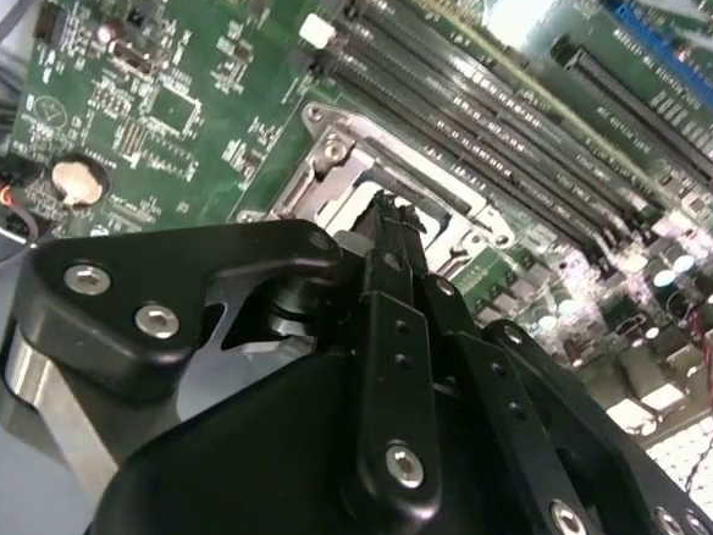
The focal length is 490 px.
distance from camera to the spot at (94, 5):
16 centimeters.
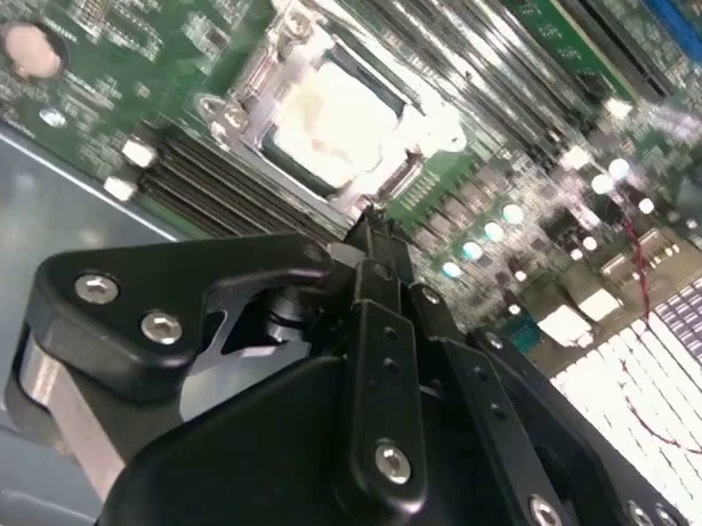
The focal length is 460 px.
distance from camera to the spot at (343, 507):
6 centimeters.
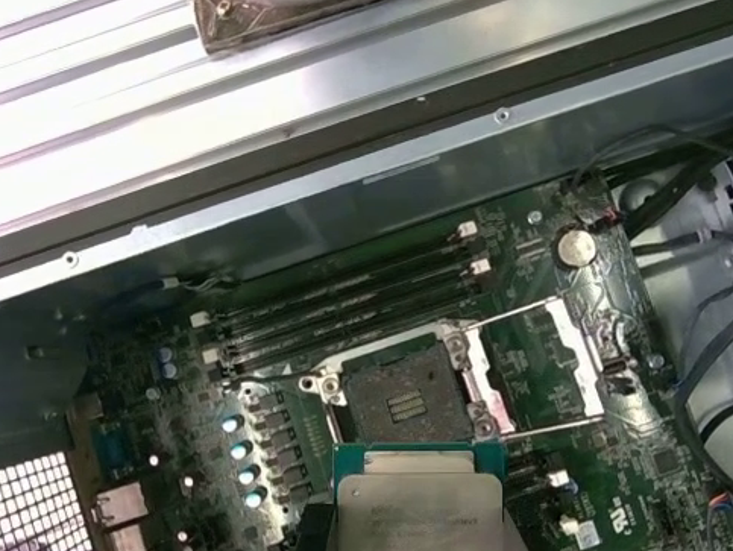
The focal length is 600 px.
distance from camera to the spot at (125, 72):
37 centimeters.
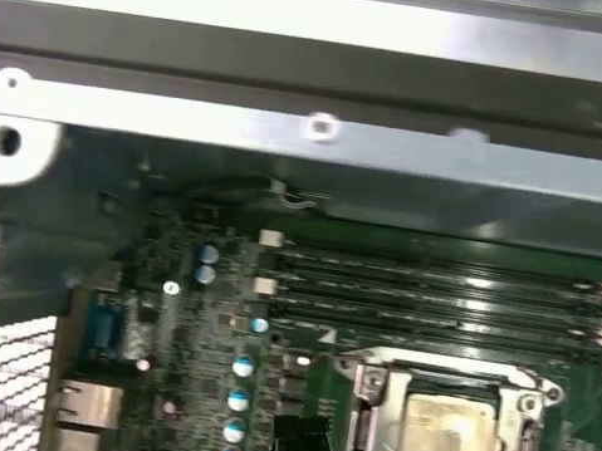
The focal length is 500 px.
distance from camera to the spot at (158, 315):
22 centimeters.
